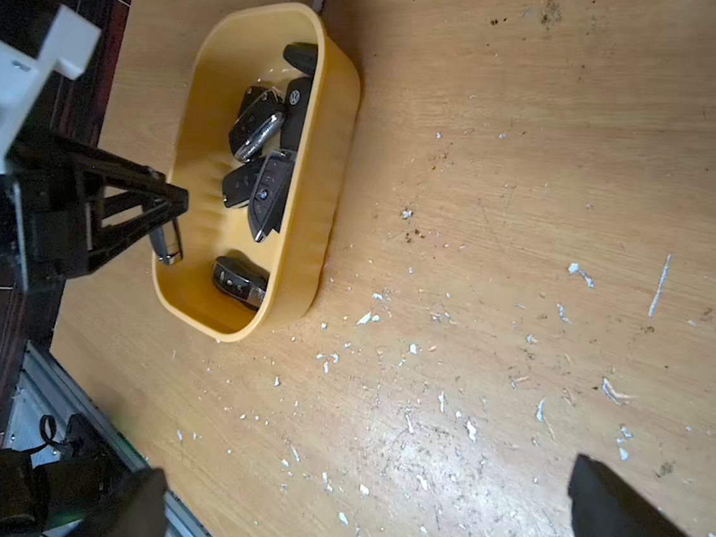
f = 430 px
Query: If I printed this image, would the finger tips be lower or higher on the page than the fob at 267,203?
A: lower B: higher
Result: A: lower
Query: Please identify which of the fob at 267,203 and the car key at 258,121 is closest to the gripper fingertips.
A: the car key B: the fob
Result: B: the fob
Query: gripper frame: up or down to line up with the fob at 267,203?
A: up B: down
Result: B: down
